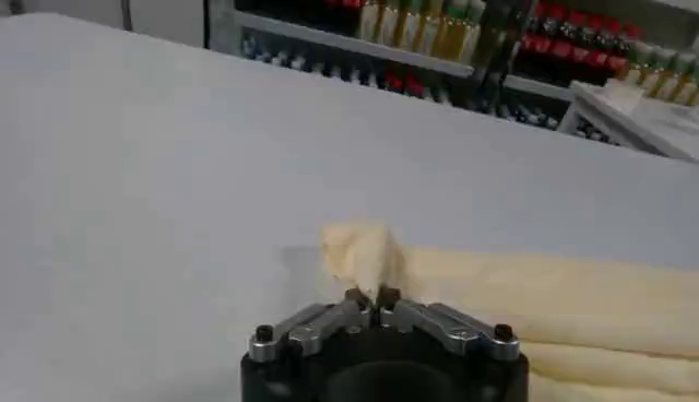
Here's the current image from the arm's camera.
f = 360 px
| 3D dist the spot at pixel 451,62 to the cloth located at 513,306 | 120.1 centimeters. |
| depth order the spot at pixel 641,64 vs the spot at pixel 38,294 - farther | The spot at pixel 641,64. |
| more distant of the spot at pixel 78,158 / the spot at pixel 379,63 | The spot at pixel 379,63. |
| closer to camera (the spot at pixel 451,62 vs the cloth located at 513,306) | The cloth located at 513,306. |
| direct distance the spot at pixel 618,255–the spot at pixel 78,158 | 50.0 centimeters. |
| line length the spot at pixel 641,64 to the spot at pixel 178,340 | 169.5 centimeters. |
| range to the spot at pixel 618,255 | 35.3 centimeters. |
